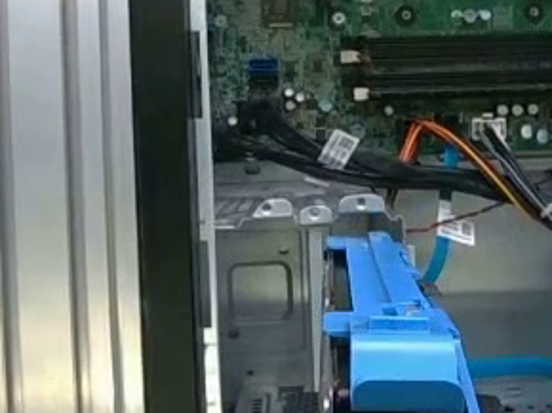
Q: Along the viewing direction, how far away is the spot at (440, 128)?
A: 38.8 cm.
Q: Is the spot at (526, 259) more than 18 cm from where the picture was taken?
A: Yes.
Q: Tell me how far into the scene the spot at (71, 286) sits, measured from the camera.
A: 45.4 cm.
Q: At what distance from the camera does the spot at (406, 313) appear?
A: 15.2 cm.
